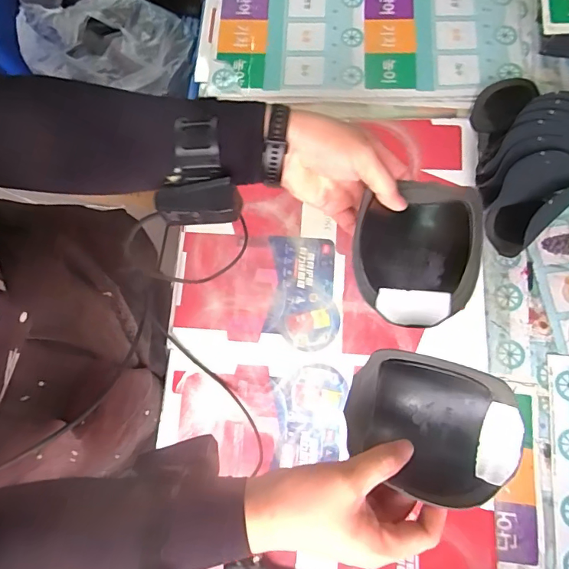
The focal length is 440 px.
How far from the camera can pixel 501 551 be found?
1.980ft

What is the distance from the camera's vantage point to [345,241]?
683 mm

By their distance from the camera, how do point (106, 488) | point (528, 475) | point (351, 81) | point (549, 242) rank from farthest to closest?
point (351, 81)
point (549, 242)
point (528, 475)
point (106, 488)

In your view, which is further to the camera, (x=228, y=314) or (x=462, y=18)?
(x=462, y=18)

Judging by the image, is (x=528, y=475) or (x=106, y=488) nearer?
(x=106, y=488)

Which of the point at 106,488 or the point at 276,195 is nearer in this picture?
the point at 106,488

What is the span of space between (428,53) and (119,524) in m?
0.825

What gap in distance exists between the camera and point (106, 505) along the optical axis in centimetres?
33.4

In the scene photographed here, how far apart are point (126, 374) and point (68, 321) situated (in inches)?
4.40

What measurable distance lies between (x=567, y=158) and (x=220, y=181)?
51.3cm

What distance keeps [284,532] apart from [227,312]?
401 mm

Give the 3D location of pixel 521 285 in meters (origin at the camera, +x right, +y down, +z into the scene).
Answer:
(0.364, 0.001, 0.677)

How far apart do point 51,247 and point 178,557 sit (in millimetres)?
307

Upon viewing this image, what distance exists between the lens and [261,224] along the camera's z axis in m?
0.706

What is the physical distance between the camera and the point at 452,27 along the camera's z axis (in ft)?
2.567

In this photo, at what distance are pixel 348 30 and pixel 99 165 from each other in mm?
617

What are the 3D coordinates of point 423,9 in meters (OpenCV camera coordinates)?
(0.254, -0.503, 0.797)

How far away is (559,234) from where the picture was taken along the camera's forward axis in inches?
27.28

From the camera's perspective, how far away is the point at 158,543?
0.311 metres

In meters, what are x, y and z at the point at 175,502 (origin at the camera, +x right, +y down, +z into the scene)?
(-0.082, 0.165, 0.333)

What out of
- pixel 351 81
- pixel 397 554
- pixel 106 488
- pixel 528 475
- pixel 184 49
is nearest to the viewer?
pixel 397 554

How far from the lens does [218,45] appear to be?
0.792 meters

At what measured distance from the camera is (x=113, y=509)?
1.085ft
